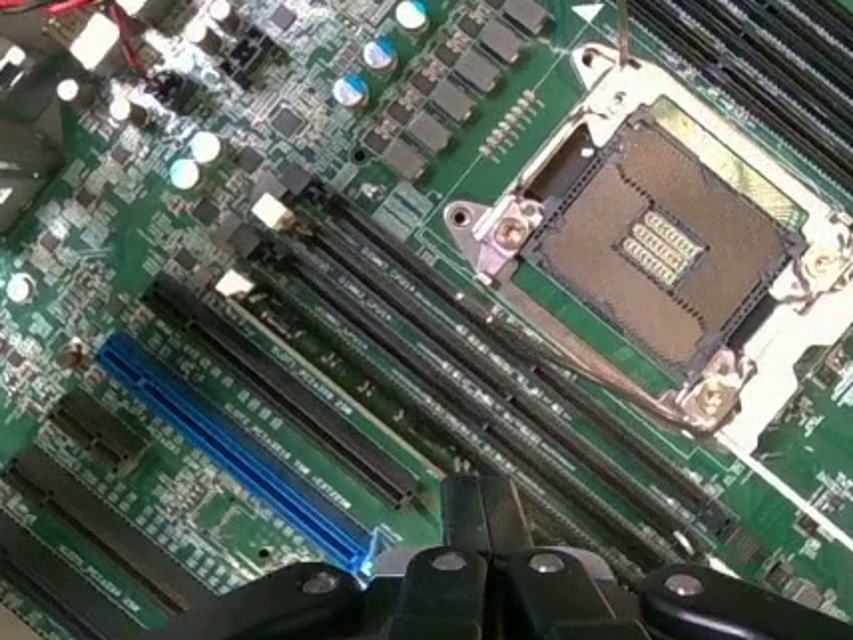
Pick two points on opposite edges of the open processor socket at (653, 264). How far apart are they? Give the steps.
True size ≈ 7.7 cm
Endpoints: (576, 360), (752, 141)
Apparent size = √((752 − 576)² + (360 − 141)²) = 281 px
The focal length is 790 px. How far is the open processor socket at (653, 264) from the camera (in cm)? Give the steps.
Distance from the camera = focal length × true size ÷ apparent size = 790 × 7.7 ÷ 281 = 21.6 cm
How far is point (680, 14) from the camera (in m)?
0.215
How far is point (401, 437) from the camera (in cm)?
21.6
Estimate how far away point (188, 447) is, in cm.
21.8
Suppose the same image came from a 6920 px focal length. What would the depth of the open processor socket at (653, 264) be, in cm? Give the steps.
Distance from the camera = focal length × true size ÷ apparent size = 6920 × 7.7 ÷ 281 = 189.6 cm
